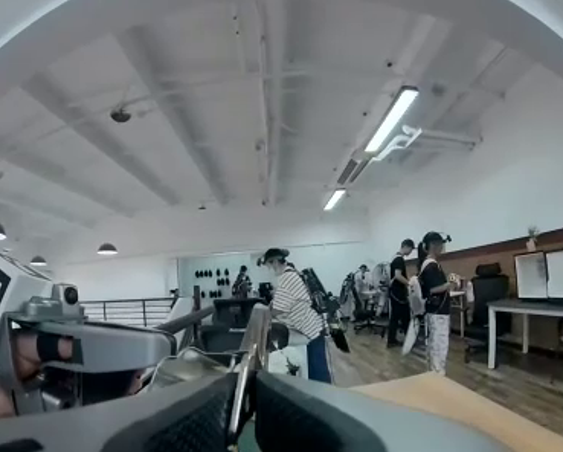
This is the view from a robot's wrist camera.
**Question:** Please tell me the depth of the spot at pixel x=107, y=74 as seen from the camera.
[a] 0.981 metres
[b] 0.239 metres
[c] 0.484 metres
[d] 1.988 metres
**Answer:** d

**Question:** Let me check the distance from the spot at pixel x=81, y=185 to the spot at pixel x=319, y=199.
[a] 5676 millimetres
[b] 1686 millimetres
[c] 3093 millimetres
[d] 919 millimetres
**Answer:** a

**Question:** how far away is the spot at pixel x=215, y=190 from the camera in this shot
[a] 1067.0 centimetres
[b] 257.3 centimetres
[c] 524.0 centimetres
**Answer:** c

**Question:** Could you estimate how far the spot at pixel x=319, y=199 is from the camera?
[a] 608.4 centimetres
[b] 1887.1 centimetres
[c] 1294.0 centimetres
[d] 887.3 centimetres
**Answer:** a

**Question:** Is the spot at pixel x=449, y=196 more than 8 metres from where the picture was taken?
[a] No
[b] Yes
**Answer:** a

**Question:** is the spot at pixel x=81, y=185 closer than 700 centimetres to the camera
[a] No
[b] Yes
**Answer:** b

